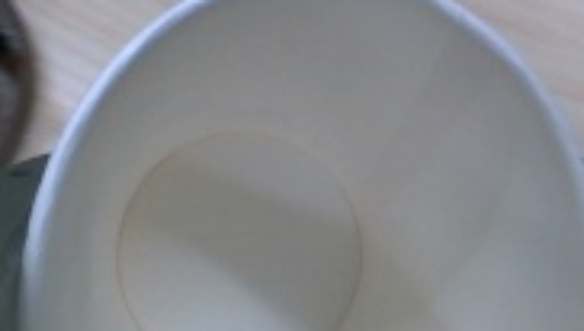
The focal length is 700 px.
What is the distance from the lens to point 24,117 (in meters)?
0.181

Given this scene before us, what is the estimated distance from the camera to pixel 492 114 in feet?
0.287

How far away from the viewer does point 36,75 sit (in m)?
0.191

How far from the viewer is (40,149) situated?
18.3 centimetres

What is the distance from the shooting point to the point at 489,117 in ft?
0.289

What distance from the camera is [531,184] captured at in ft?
0.286

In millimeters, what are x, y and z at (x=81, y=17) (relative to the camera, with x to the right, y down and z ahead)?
(-62, -43, 200)

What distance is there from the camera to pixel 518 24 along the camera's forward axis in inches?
7.95

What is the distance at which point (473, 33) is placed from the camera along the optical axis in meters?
0.082

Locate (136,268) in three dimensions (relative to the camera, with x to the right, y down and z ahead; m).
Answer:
(-0.029, 0.019, 0.130)
